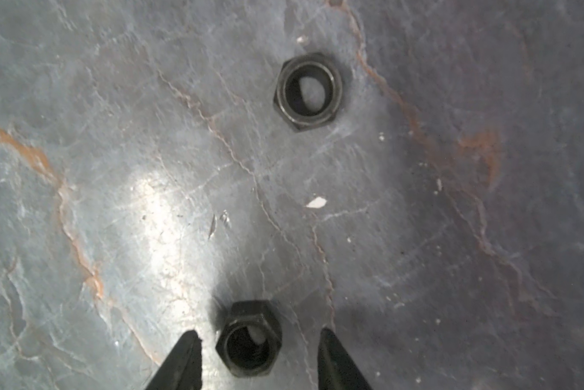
The black nut near (250, 341) less wide than 0.3 inches? Answer yes or no.
no
